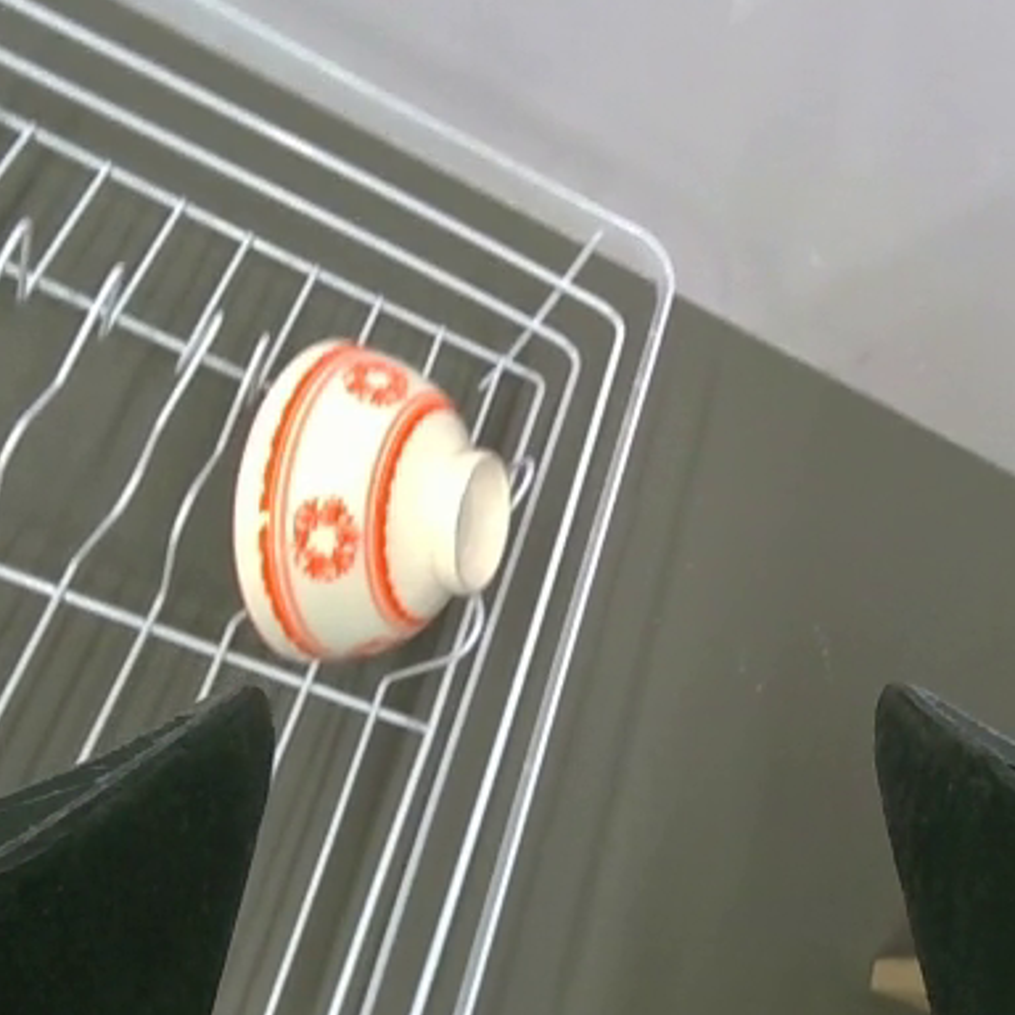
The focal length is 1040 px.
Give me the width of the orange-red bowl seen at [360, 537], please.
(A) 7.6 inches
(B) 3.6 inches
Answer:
B
